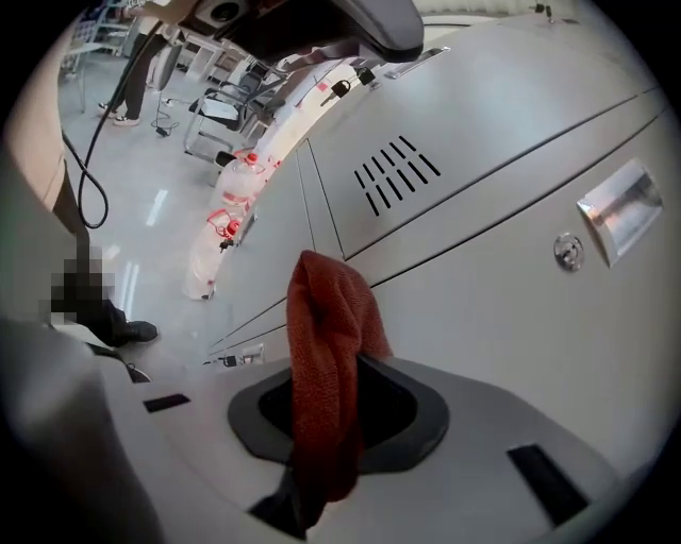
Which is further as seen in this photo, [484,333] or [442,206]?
[442,206]

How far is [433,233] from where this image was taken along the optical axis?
0.321 ft

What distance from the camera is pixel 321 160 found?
19.5 cm

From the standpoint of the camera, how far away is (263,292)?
24.0cm

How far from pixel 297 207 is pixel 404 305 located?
0.187m

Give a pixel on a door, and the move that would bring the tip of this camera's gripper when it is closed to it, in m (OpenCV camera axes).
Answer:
(480, 286), offset (0.087, -0.045, -0.031)

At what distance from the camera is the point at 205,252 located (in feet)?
1.902

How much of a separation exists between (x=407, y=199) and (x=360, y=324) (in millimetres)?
99

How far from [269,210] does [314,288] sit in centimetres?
24.2

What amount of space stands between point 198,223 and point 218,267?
74.6 cm

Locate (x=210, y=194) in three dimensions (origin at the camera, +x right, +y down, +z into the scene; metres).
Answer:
(-1.108, -0.654, 1.053)

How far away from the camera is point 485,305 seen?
0.072 metres

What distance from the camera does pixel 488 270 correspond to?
0.074 metres

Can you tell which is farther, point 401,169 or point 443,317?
point 401,169

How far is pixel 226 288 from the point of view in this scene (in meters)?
0.418

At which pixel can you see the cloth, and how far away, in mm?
(326, 361), 80 mm

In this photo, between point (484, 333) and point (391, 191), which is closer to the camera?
point (484, 333)

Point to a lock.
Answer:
[568,250]

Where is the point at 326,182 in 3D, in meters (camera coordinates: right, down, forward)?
(-0.019, -0.109, 0.179)

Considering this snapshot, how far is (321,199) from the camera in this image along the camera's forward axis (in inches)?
7.02
